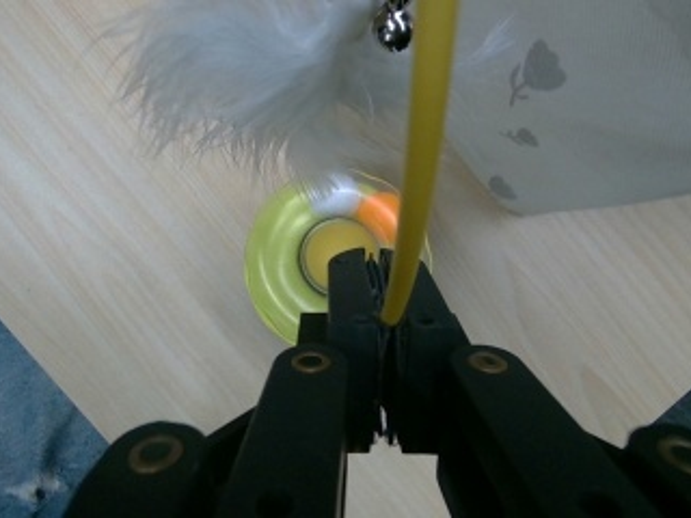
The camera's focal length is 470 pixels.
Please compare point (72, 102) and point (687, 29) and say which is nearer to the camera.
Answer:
point (687, 29)
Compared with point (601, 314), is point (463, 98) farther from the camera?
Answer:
no
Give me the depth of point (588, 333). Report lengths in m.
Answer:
0.299 meters
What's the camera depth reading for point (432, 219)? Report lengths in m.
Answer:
0.289 meters
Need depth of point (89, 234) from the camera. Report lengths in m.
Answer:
0.270 meters
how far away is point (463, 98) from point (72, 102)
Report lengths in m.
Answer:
0.221 meters
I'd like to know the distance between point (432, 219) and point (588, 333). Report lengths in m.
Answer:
0.123 meters
